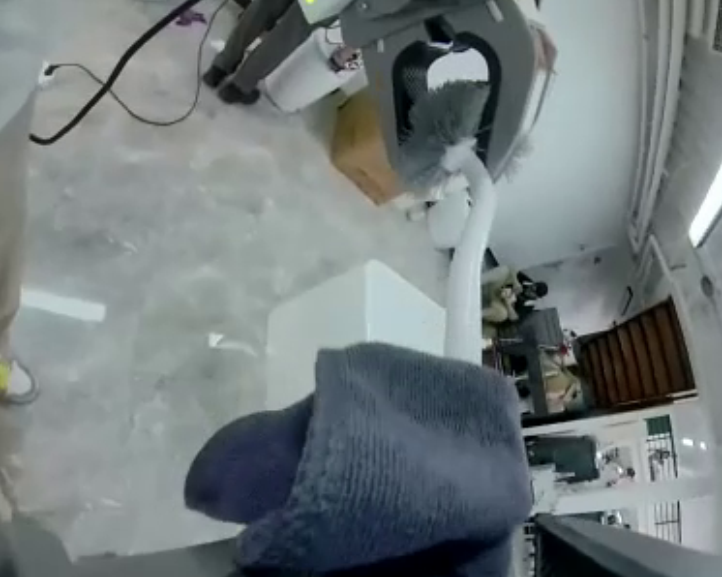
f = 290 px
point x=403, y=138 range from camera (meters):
0.20
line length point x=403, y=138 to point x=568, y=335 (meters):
4.22
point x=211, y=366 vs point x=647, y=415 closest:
point x=211, y=366
